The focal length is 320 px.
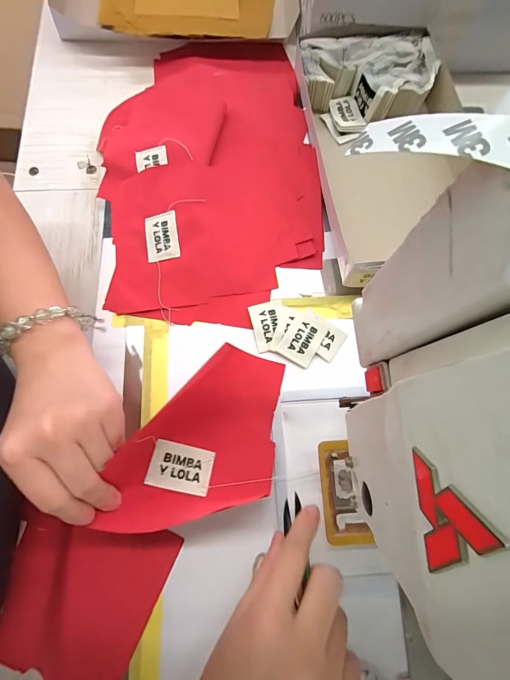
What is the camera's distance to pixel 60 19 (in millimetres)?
404

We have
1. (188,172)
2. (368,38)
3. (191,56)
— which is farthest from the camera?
(191,56)

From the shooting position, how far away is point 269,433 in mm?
294

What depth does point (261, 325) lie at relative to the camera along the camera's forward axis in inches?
12.70

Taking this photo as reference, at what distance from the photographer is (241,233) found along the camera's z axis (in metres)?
0.337

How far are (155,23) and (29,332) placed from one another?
0.486m

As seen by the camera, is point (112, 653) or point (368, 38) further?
point (368, 38)

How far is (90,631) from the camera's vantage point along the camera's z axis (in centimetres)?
26.6

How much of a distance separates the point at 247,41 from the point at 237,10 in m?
0.063

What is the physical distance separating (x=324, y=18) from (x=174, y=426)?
0.495m

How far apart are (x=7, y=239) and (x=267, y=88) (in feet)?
1.204

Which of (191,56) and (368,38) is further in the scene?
(191,56)

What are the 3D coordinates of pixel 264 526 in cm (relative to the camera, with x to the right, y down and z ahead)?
(0.9, 16.2, 28.0)

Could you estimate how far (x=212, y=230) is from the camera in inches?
13.07

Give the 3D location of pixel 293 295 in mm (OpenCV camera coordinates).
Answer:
(40, -46, 334)

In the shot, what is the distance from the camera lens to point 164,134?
13.83 inches

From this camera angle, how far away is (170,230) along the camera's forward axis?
33.1 cm

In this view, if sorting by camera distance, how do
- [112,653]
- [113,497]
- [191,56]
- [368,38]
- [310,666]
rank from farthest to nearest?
[191,56] → [368,38] → [112,653] → [113,497] → [310,666]

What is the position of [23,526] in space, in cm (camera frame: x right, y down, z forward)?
(-20.8, 16.7, 28.9)

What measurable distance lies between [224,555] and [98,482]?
0.136 metres

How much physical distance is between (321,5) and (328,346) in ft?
1.308

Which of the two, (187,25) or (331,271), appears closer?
(331,271)

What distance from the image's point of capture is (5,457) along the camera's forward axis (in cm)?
17.9
